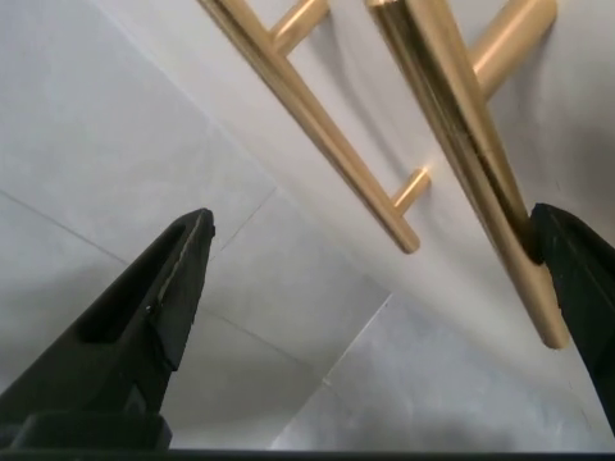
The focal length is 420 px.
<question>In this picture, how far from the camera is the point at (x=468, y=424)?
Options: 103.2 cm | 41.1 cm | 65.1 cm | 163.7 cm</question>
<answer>65.1 cm</answer>
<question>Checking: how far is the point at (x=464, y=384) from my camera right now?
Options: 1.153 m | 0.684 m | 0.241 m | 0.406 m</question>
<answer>0.684 m</answer>
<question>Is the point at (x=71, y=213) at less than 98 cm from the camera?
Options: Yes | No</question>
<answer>Yes</answer>
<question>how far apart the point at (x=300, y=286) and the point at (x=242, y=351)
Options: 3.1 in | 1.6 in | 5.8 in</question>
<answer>5.8 in</answer>
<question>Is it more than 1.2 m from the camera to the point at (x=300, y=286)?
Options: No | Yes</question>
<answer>No</answer>
